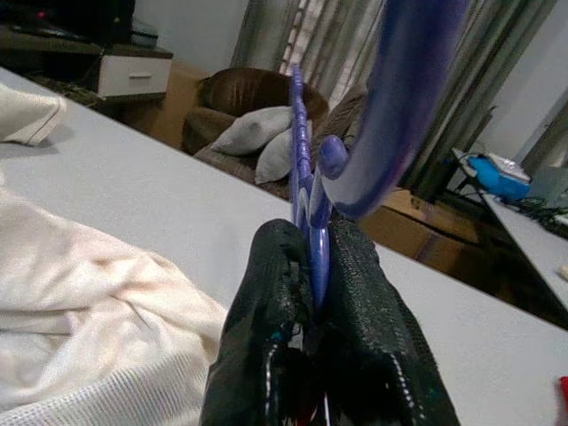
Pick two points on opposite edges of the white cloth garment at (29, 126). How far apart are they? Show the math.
Real size: about 7.2 cm
Edge pixels: (27, 144), (33, 94)
Apparent size = sqrt((33 - 27)^2 + (144 - 94)^2) = 50 px
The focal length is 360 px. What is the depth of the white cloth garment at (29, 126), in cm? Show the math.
Distance from the camera = focal length * real size / apparent size = 360 * 7.2 / 50 = 51.8 cm
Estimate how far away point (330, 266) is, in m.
0.072
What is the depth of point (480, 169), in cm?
128.5
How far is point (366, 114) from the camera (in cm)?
6.3
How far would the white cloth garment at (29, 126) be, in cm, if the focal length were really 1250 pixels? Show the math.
Distance from the camera = focal length * real size / apparent size = 1250 * 7.2 / 50 = 180.0 cm
